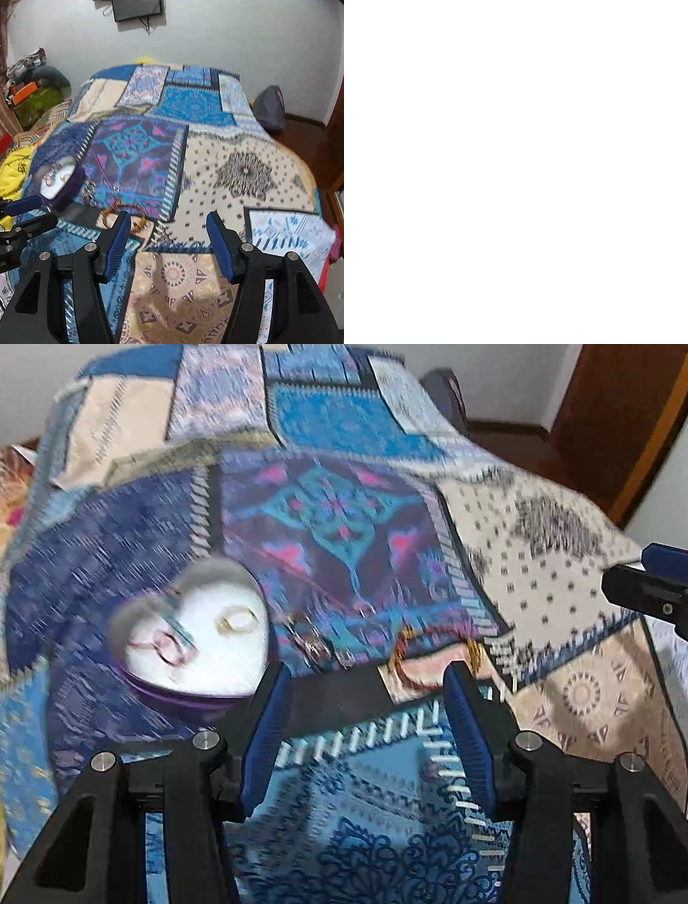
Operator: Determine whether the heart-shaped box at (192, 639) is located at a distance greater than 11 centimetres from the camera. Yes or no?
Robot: yes
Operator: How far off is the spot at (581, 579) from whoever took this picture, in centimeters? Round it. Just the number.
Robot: 24
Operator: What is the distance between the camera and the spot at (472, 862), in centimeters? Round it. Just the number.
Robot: 14
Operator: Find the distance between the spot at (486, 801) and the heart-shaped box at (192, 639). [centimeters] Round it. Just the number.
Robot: 17
